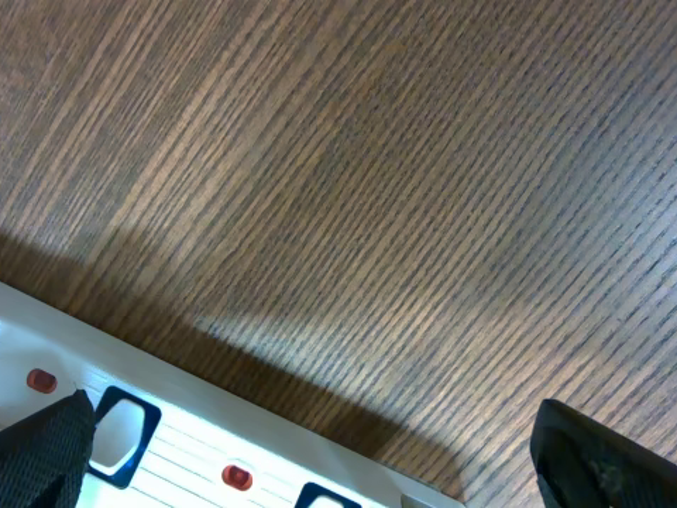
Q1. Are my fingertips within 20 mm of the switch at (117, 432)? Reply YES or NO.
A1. NO

